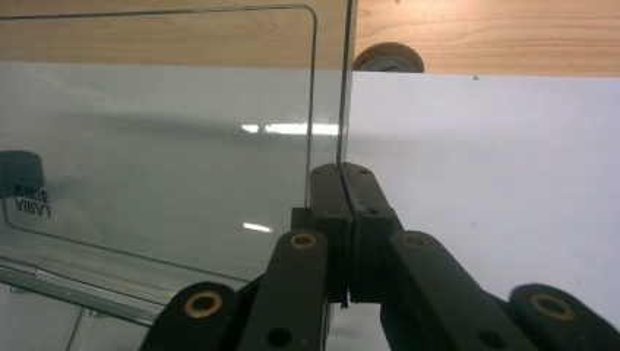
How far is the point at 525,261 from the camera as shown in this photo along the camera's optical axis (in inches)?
5.86

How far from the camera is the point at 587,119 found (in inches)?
6.46

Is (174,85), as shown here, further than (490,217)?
Yes

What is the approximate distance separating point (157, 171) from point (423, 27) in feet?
0.691

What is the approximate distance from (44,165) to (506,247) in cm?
30.5

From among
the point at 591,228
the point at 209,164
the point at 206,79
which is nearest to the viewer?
the point at 591,228

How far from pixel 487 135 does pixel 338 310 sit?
12.2cm

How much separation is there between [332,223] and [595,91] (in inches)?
7.08

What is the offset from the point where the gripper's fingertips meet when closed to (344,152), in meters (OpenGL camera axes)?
(0.011, 0.019, -0.072)

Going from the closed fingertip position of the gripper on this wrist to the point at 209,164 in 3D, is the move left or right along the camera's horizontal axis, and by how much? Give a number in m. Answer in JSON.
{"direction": "left", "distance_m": 0.072}

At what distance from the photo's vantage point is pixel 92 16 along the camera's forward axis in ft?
0.997

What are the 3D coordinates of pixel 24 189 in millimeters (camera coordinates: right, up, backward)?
(-208, -11, -230)

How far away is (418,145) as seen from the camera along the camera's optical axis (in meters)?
0.178

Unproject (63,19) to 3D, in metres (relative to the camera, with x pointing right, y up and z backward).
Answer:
(-0.242, 0.153, -0.311)

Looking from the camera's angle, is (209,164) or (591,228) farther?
(209,164)

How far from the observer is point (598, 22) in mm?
203

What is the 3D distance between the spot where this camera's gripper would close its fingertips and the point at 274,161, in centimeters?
8.6

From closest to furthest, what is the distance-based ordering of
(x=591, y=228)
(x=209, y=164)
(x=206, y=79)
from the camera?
(x=591, y=228), (x=209, y=164), (x=206, y=79)

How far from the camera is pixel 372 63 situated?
22.6 centimetres

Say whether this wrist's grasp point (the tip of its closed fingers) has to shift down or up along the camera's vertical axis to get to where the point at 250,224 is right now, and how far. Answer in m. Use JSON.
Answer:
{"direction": "down", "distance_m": 0.022}

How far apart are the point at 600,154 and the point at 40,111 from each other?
372 mm

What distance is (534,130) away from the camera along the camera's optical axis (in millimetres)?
168

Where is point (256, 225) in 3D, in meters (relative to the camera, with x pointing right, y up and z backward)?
(-0.030, -0.029, -0.184)

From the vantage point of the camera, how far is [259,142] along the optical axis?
0.198m

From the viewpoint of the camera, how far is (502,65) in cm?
20.6

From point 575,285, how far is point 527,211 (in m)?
0.037
